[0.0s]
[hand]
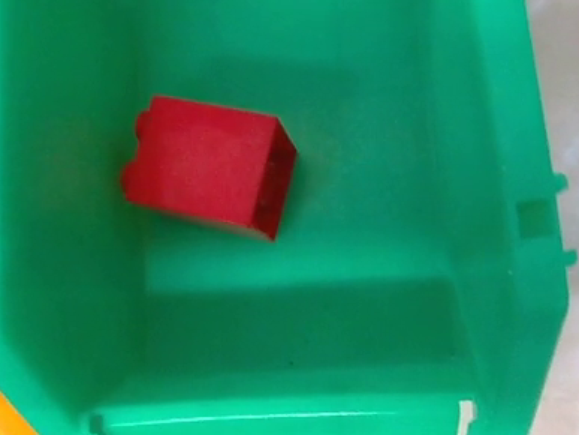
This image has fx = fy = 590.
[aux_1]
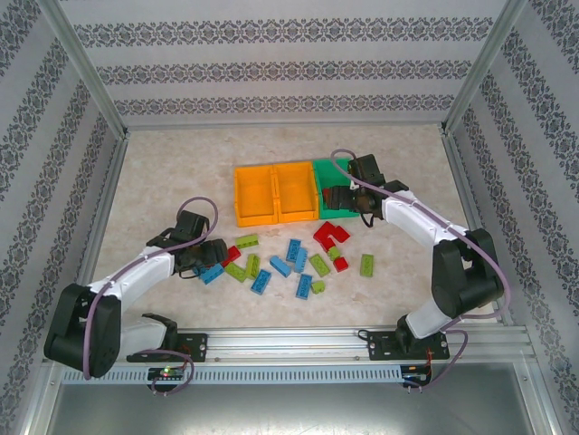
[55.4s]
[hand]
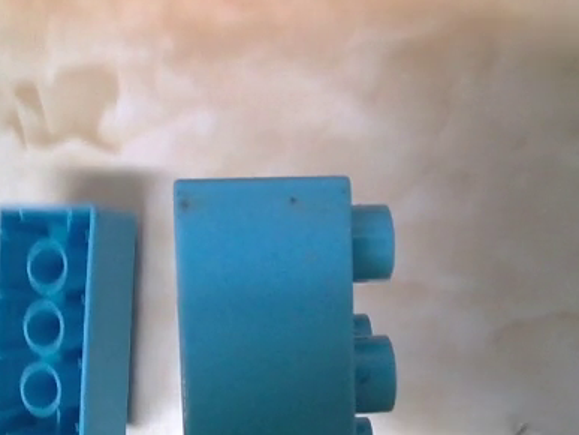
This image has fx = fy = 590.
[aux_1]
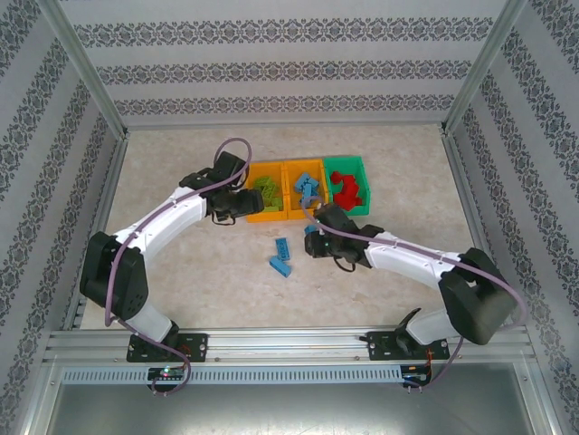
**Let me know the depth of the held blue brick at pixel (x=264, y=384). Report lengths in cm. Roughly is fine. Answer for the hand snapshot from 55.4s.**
roughly 6 centimeters

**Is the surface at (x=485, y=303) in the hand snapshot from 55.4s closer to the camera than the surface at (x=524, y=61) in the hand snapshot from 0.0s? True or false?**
false

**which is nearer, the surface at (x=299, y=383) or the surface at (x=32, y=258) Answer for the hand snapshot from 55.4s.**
the surface at (x=299, y=383)

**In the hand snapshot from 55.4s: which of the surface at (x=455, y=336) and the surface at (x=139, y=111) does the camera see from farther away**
the surface at (x=139, y=111)

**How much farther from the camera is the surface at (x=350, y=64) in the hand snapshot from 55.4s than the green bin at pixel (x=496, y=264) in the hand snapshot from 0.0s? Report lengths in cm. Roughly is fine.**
4 centimeters

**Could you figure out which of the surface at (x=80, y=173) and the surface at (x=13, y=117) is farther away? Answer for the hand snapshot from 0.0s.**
the surface at (x=80, y=173)

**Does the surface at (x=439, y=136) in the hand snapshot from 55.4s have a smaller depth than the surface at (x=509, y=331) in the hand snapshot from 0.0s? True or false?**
false

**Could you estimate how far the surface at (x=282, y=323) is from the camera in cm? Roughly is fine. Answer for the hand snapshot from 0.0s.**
roughly 19 centimeters

